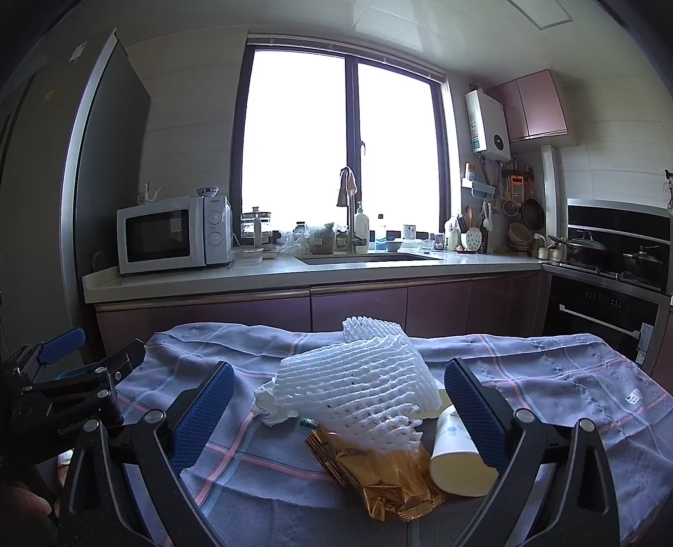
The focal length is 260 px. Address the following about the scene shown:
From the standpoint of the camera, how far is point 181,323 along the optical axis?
25.57 inches

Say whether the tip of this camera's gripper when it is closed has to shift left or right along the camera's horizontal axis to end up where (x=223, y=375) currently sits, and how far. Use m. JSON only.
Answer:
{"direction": "left", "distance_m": 0.049}

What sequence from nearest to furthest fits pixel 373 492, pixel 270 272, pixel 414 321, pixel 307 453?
pixel 373 492 < pixel 307 453 < pixel 270 272 < pixel 414 321

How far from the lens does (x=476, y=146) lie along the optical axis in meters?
1.489

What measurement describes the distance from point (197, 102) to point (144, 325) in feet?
3.868

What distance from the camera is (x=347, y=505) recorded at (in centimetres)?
15.3

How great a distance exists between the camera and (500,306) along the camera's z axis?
111.0cm

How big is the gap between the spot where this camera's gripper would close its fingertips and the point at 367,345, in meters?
0.094

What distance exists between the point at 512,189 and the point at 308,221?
1.662 meters

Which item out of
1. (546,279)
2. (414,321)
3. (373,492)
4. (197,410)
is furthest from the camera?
(546,279)

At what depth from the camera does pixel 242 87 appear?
1089 millimetres

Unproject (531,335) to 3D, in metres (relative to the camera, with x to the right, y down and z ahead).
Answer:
(1.199, 0.273, 1.256)

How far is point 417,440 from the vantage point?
148mm

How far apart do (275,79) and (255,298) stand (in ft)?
4.655

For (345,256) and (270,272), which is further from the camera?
(345,256)

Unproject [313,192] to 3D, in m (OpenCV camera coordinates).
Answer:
(-0.136, -0.566, 1.403)

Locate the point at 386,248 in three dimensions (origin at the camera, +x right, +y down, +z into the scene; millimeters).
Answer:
(271, -240, 1408)

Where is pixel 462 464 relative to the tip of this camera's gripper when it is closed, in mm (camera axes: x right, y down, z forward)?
(87, 86, 8)

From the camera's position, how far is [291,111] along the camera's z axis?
1250mm

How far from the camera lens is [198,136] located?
1005 mm

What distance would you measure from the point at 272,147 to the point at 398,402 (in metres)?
1.486

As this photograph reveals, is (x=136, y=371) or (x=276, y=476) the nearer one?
(x=276, y=476)

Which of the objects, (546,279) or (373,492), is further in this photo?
(546,279)

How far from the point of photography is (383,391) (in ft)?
0.572

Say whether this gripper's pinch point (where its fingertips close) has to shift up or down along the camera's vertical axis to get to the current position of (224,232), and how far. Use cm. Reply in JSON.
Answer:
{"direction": "up", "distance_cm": 24.6}

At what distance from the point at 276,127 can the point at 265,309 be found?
1.142m

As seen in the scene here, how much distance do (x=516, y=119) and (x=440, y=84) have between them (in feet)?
2.255
